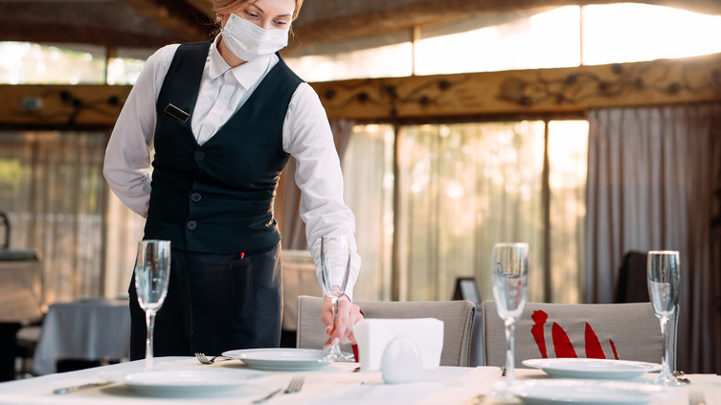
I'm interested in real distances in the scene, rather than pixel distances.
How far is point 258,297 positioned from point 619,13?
20.2 ft

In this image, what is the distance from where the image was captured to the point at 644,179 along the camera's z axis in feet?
21.6

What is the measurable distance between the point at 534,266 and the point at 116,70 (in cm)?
468

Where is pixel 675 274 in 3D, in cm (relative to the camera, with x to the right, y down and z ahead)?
(51, 12, 129)

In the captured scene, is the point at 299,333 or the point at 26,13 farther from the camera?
the point at 26,13

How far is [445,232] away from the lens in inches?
284

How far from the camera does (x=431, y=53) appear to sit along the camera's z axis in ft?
25.0

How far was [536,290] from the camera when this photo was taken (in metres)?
6.92

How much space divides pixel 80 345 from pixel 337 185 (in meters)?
2.77

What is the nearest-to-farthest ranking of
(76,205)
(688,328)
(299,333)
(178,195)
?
(178,195), (299,333), (688,328), (76,205)

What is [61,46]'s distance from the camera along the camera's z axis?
8.34 meters

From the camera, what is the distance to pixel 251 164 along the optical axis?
1.78 metres

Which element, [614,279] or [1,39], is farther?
[1,39]

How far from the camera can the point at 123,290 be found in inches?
312

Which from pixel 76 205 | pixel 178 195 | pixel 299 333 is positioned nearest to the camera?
pixel 178 195

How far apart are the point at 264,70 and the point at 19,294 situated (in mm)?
3733

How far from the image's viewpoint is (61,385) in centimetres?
111

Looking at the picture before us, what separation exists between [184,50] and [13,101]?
6767mm

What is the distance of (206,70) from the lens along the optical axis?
187cm

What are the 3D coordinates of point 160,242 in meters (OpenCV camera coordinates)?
(-0.30, 0.06, 1.18)

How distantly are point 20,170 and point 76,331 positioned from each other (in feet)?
14.8

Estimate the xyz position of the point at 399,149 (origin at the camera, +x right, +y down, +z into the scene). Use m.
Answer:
(0.36, -0.49, 7.38)
